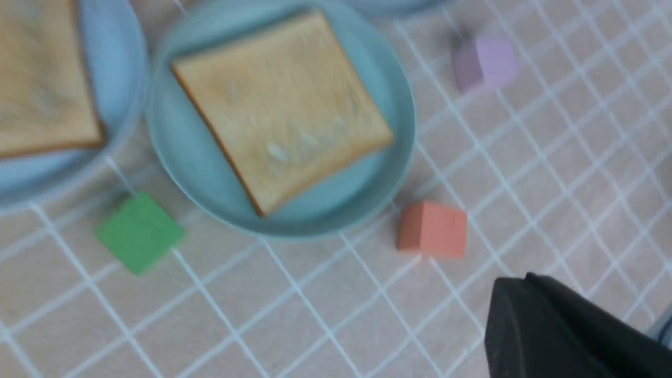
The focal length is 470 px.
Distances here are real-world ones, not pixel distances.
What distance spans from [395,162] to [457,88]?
98 millimetres

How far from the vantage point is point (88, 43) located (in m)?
0.310

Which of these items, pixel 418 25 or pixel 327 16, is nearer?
pixel 327 16

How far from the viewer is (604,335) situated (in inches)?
3.62

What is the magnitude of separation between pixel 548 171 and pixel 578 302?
33.9cm

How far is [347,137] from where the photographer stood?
1.108 feet

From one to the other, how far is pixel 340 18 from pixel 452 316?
0.788 feet

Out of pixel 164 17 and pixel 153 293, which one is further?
pixel 164 17

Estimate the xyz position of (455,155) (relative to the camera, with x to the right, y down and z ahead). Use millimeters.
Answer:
(95, -32, 385)

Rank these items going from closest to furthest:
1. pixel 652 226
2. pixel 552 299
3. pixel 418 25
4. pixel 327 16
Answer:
pixel 552 299, pixel 327 16, pixel 418 25, pixel 652 226

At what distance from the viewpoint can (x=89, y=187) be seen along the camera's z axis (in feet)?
0.965

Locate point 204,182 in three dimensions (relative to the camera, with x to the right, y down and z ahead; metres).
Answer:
(-0.089, -0.008, 0.315)

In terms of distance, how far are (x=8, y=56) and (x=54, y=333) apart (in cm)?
16.3

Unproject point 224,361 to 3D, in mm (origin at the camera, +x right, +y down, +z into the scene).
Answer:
(-71, 105, 298)

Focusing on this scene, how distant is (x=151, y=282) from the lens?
0.965 ft

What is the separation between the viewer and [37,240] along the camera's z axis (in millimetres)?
279

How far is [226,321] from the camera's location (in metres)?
0.303

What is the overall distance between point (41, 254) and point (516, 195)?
1.133ft

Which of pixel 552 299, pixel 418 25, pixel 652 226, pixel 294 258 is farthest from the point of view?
pixel 652 226

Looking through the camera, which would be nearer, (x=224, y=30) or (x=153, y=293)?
(x=153, y=293)

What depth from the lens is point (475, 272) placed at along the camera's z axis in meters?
0.370

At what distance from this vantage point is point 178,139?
314mm

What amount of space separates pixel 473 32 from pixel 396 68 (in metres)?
0.104
